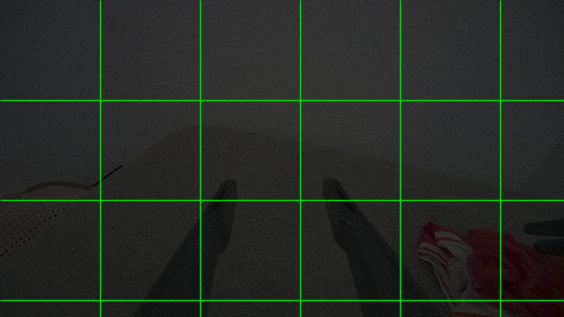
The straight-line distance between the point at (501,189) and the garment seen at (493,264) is 0.391 m.
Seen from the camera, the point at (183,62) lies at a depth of 0.605 m.
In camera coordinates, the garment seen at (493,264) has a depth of 0.171 m.
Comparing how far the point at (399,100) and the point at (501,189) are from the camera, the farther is the point at (399,100).
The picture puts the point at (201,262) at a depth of 0.067 m.
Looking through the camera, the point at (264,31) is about 0.541 m away.
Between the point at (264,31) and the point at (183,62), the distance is 0.243 m.
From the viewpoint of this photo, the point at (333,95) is 0.596 m away.
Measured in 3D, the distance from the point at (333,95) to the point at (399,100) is 0.177 m.
